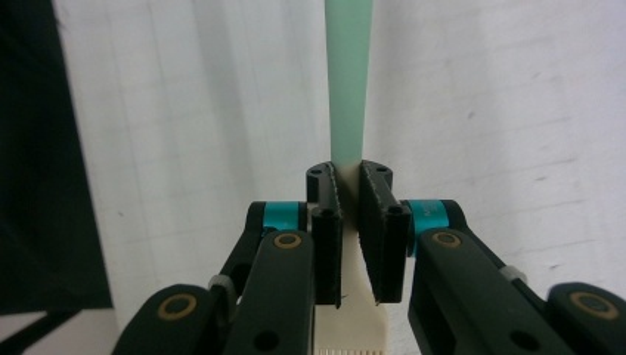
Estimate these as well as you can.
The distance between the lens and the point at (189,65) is 6 in.
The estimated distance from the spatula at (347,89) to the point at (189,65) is 5 in.
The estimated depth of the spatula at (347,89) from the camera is 3 in.
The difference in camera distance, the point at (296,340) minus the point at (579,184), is -4 in.
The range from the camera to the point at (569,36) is 6 in.
